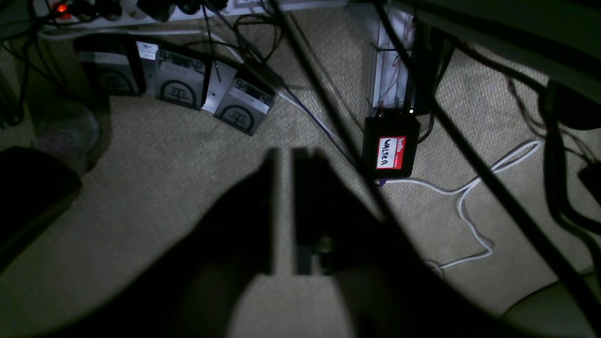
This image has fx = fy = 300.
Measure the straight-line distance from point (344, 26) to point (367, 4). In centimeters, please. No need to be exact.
8 cm
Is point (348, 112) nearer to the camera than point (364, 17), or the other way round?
point (364, 17)
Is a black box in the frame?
yes
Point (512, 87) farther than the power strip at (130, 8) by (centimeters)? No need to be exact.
23 cm
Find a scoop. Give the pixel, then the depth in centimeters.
no scoop visible
